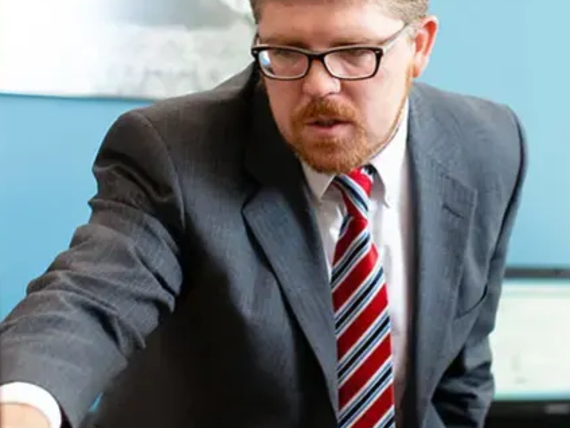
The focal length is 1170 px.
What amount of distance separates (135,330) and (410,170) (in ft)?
1.50

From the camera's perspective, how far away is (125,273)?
3.93ft

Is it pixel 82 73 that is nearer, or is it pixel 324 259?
pixel 324 259

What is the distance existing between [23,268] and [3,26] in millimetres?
454

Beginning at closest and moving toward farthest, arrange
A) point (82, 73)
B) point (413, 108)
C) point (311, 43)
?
1. point (311, 43)
2. point (413, 108)
3. point (82, 73)

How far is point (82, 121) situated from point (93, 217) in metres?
0.99

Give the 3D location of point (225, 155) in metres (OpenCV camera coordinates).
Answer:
(-0.07, -0.07, 1.36)

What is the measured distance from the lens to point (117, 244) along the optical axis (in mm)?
1223

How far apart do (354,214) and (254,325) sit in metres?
0.20

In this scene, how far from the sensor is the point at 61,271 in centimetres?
115

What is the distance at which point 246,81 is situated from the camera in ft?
4.81

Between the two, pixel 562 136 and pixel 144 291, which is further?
pixel 562 136

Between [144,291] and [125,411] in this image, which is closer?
[144,291]

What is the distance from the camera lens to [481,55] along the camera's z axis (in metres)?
2.60

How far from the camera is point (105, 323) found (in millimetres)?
1134

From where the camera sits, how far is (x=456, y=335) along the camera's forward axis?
1462mm

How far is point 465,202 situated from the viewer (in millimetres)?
1468

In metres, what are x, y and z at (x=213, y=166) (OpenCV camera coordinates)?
(-0.08, -0.05, 1.34)

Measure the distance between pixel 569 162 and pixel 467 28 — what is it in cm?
39

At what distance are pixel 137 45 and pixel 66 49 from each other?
0.14 meters

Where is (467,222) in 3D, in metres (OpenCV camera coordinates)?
(0.23, 0.01, 1.46)

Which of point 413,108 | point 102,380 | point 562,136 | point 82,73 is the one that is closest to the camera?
point 102,380

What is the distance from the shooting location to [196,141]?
1.35 metres
